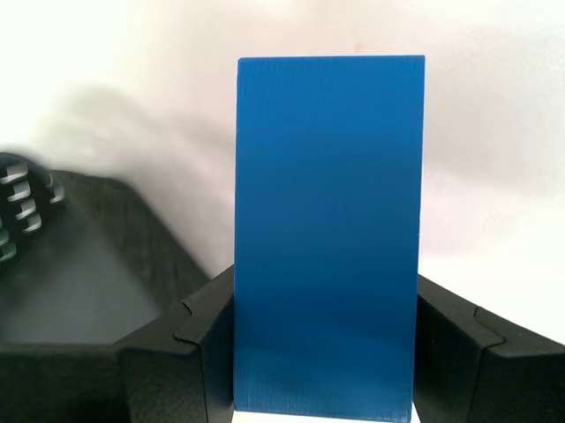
**Question:** Farther one, the surface at 289,27 or the surface at 320,83?
**Answer:** The surface at 289,27

**Question:** Work out how far the surface at 448,111 is from the camera's viewpoint. Report lengths in cm.
**Answer:** 16.1 cm

**Question:** How much distance separates the camera from the surface at 122,72, in cm?
**Answer:** 19.1 cm

**Question:** How far into the scene is the surface at 4,223, counting from the camera, in cm?
**Answer:** 15.9 cm

